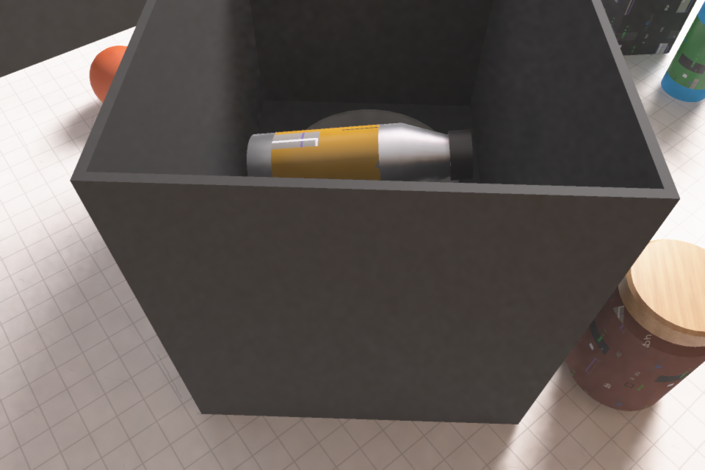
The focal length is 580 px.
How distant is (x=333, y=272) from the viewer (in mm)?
231

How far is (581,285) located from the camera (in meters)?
0.23

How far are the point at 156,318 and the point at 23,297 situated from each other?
20.9 cm

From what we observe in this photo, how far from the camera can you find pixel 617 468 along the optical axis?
351 mm

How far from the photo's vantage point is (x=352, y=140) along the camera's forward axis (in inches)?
13.44

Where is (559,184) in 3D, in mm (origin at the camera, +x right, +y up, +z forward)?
(104, 25, 292)

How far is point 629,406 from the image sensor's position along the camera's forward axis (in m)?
0.36

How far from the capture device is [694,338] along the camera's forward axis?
292 mm

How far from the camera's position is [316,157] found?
34.2 centimetres

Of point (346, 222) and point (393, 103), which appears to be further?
point (393, 103)

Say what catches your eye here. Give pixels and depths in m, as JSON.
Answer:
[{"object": "bottle", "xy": [363, 153], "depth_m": 0.338}]

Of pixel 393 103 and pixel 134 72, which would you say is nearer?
pixel 134 72

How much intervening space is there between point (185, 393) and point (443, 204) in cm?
25.4

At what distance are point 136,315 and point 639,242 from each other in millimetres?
328

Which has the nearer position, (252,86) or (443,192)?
(443,192)

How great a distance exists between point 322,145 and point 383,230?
14.8 cm

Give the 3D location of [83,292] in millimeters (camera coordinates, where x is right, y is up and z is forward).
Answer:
(-194, -42, 419)

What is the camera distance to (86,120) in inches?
20.73
